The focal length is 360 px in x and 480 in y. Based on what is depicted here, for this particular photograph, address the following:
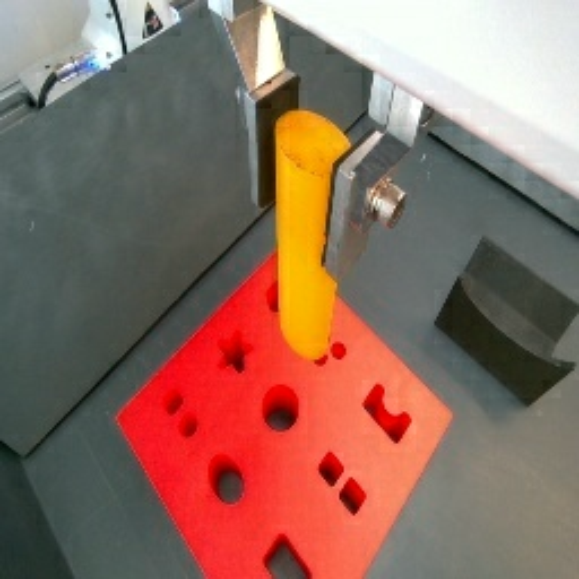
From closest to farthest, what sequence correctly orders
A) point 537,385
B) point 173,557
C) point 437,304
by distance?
1. point 173,557
2. point 537,385
3. point 437,304

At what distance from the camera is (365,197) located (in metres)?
0.12

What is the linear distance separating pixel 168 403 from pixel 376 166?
0.988ft

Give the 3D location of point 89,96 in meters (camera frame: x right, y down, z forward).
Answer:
(-0.203, -0.155, 0.369)

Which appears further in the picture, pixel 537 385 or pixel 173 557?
pixel 537 385

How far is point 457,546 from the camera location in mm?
335

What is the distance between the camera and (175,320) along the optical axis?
440mm

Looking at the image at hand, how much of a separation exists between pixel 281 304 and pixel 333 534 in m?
0.18

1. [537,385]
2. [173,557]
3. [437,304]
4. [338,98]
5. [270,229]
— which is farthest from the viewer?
[338,98]

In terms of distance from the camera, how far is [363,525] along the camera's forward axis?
0.978 ft

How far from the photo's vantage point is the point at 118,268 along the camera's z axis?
40.4 centimetres

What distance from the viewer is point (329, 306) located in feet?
0.61

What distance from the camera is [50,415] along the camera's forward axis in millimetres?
377

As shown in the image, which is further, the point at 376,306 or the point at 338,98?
the point at 338,98

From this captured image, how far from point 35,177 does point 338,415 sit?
350 mm

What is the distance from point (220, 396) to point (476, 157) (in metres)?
0.47

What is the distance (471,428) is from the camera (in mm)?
383

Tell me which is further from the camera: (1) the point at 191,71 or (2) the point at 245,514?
(1) the point at 191,71

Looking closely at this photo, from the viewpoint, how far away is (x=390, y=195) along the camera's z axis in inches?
4.58

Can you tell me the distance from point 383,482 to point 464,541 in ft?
0.34

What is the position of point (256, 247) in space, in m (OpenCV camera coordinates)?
(-0.036, -0.046, 0.487)

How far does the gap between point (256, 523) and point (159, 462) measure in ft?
0.32

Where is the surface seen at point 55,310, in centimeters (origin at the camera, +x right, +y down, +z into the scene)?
(-24.1, 1.5, 37.2)
